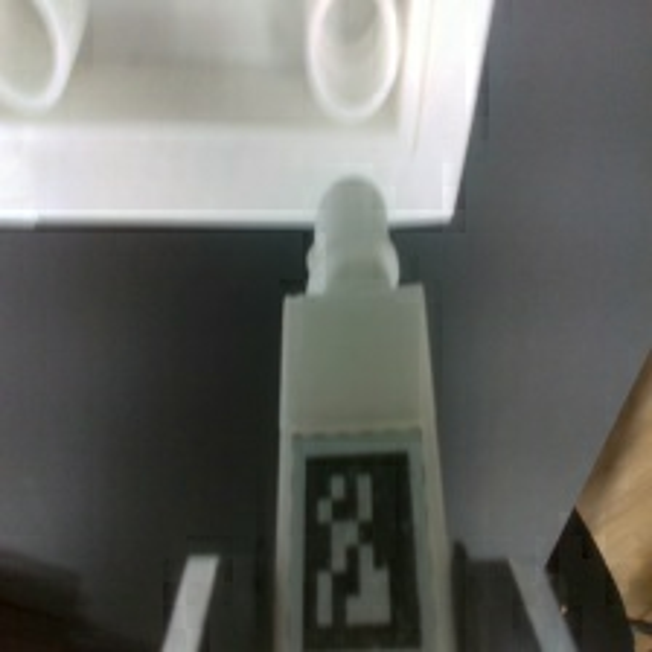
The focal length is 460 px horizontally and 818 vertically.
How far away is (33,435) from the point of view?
287 millimetres

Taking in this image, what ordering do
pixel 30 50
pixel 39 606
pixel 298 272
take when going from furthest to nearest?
pixel 39 606 → pixel 298 272 → pixel 30 50

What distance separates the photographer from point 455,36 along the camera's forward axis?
6.45 inches

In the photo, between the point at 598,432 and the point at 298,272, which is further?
the point at 598,432

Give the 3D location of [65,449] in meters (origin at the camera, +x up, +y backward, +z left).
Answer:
(-0.046, -0.296, 0.170)

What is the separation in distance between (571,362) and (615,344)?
2.6 centimetres

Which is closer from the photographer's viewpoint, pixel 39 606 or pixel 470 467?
pixel 470 467

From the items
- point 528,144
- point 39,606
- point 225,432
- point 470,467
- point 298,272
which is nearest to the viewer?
point 528,144

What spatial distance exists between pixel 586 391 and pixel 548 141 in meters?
0.126

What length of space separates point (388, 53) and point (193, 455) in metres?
0.208

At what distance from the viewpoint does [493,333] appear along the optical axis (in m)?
0.271

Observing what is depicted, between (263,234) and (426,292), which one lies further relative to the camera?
(426,292)

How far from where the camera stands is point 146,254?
232 mm

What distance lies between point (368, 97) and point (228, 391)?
0.495 feet

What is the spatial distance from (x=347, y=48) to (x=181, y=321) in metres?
0.131

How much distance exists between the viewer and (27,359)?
259 millimetres

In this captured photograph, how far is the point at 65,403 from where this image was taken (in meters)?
0.277

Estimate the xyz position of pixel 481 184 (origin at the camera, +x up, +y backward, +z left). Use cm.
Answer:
(3.8, -22.7, -7.4)

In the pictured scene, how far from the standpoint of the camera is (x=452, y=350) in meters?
0.276

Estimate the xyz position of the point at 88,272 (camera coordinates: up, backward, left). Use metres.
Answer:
(0.014, -0.234, 0.123)

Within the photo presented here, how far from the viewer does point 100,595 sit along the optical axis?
1.247 feet

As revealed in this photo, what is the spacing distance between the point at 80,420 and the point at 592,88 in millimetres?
298

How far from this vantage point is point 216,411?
288 millimetres
